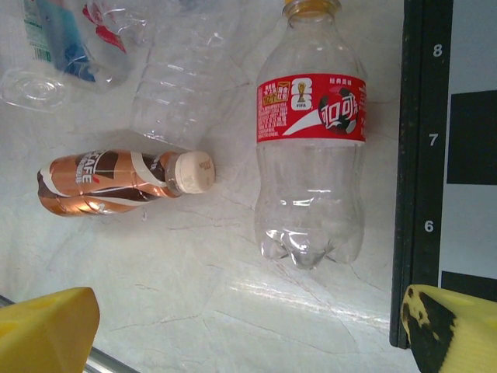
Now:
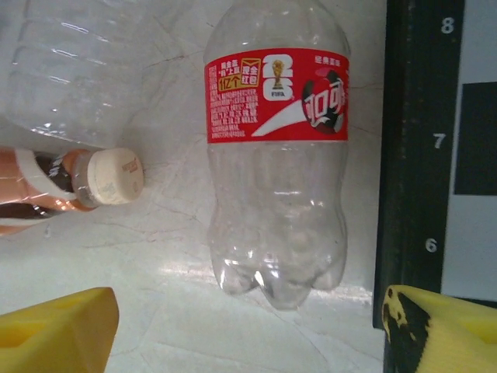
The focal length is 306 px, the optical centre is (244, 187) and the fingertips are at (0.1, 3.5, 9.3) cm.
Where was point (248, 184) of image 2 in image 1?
[281, 171]
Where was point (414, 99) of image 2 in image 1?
[410, 107]
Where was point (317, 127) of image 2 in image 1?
[330, 128]
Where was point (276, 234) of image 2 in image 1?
[302, 210]
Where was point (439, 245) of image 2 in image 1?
[436, 226]
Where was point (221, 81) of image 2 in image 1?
[265, 98]
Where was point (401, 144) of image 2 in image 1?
[401, 143]
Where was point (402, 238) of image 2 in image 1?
[404, 221]
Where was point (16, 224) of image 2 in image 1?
[127, 204]
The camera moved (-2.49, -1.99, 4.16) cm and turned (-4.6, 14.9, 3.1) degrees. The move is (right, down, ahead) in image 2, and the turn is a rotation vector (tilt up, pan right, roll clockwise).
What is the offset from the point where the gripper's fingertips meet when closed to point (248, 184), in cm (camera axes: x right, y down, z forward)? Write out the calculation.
In image 1: (281, 171)
Lens distortion: small
Corrected for the turn = (281, 171) rotated by (4.6, -14.9, -3.1) degrees = (199, 146)
Disparity in x = 199 - 248 = -49 px
Pixels from centre = 199 - 244 = -45 px
Depth = (focal length * move right - pixels from centre * move ahead) / disparity = (306 * (-2.49) - (-45) * 4.16) / (-49) = (-761.94 - (-187.2)) / (-49) = -574.74 / (-49) = 11.7 cm
Right of the camera = (x - centre x) * depth / focal length = (248 - 244) * 11.7 / 306 = 0.2 cm
Down from the camera = (y - centre y) * depth / focal length = (184 - 187) * 11.7 / 306 = -0.1 cm
From the fingertips = (right, down, depth) - fingertips = (0.2, -0.1, 11.7) - (0.1, 3.5, 9.3) = (0.1, -3.6, 2.4) cm
Between the fingers? no
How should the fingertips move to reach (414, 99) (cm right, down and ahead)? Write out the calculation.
In image 1: (410, 107)
Lens distortion: small
Corrected for the turn = (410, 107) rotated by (4.6, -14.9, -3.1) degrees = (316, 83)
Disparity in x = 316 - 414 = -98 px
Pixels from centre = 316 - 244 = 72 px
Depth = (focal length * move right - pixels from centre * move ahead) / disparity = (306 * (-2.49) - 72 * 4.16) / (-98) = (-761.94 - 299.52) / (-98) = -1061.46 / (-98) = 10.8 cm
Right of the camera = (x - centre x) * depth / focal length = (414 - 244) * 10.8 / 306 = 6.0 cm
Down from the camera = (y - centre y) * depth / focal length = (99 - 187) * 10.8 / 306 = -3.1 cm
From the fingertips = (right, down, depth) - fingertips = (6.0, -3.1, 10.8) - (0.1, 3.5, 9.3) = (5.9, -6.6, 1.5) cm
Between the fingers? no
